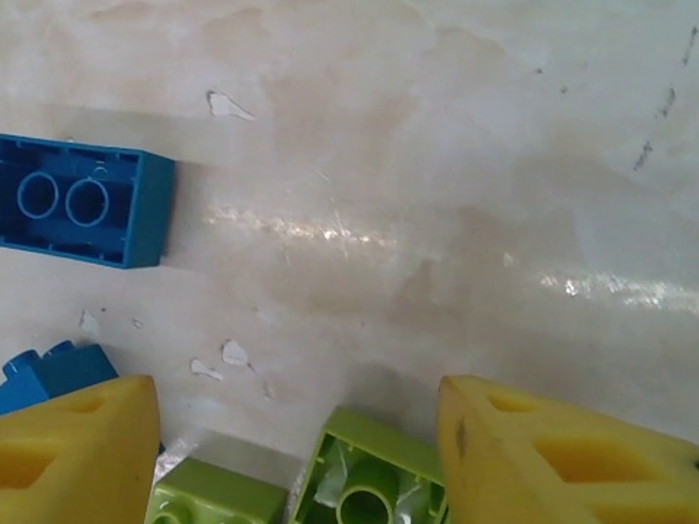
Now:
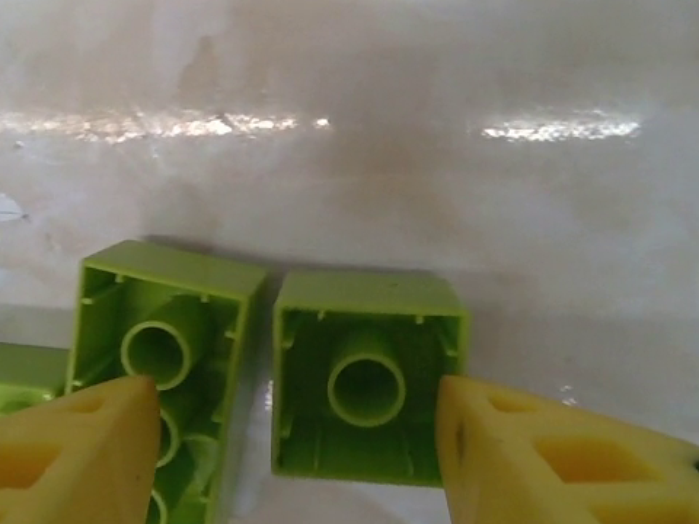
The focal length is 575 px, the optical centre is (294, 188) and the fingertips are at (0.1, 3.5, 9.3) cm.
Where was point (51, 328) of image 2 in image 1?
[251, 460]
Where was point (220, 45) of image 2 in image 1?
[437, 269]
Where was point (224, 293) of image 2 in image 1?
[432, 477]
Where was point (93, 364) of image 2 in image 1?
[313, 511]
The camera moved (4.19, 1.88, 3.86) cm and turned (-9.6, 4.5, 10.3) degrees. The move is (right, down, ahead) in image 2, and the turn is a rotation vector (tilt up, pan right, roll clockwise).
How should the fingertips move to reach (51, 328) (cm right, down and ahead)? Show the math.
In image 1: (251, 460)
Lens distortion: small
With the camera's turn undone = (251, 460) rotated by (9.6, -4.5, -10.3) degrees = (248, 358)
Shift in x = 248 - 51 = 197 px
Pixels from centre = 248 - 294 = -46 px
Depth = (focal length * move right - pixels from centre * move ahead) / shift = (575 * 4.19 - (-46) * 3.86) / 197 = (2409.25 - (-177.56)) / 197 = 2586.81 / 197 = 13.1 cm
Right of the camera = (x - centre x) * depth / focal length = (51 - 294) * 13.1 / 575 = -5.5 cm
Down from the camera = (y - centre y) * depth / focal length = (328 - 188) * 13.1 / 575 = 3.2 cm
Offset = (right, down, depth) - fingertips = (-5.5, 3.2, 13.1) - (0.1, 3.5, 9.3) = (-5.6, -0.3, 3.8) cm
If I closed now, would that point be between the fingertips? no
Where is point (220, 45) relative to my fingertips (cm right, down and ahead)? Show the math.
In image 1: (437, 269)
Lens distortion: small
With the camera's turn undone = (437, 269) rotated by (9.6, -4.5, -10.3) degrees = (393, 150)
Shift in x = 393 - 220 = 173 px
Pixels from centre = 393 - 294 = 99 px
Depth = (focal length * move right - pixels from centre * move ahead) / shift = (575 * 4.19 - 99 * 3.86) / 173 = (2409.25 - 382.14) / 173 = 2027.11 / 173 = 11.7 cm
Right of the camera = (x - centre x) * depth / focal length = (220 - 294) * 11.7 / 575 = -1.5 cm
Down from the camera = (y - centre y) * depth / focal length = (45 - 188) * 11.7 / 575 = -2.9 cm
Offset = (right, down, depth) - fingertips = (-1.5, -2.9, 11.7) - (0.1, 3.5, 9.3) = (-1.6, -6.4, 2.4) cm
If I closed now, would that point be between the fingertips? no
